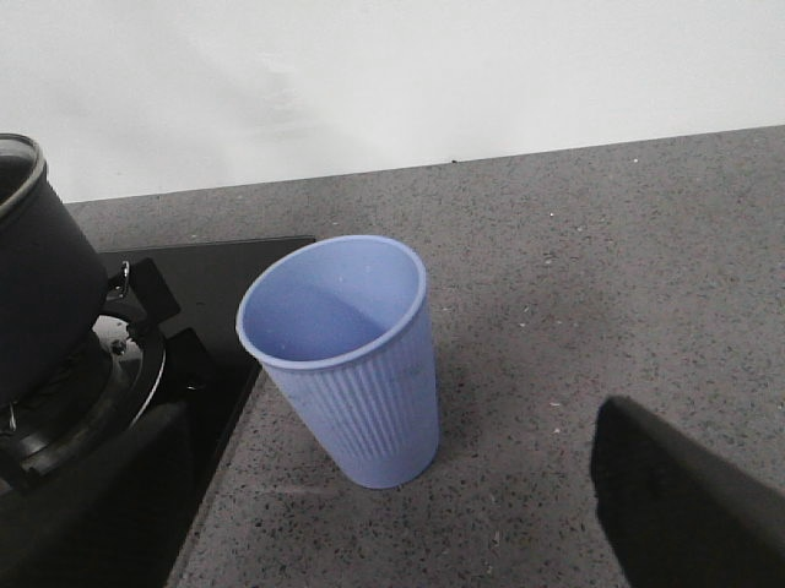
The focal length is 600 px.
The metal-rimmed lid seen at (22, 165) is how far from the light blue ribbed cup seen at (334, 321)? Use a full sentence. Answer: The real-world distance between the light blue ribbed cup seen at (334, 321) and the metal-rimmed lid seen at (22, 165) is approximately 19.9 centimeters.
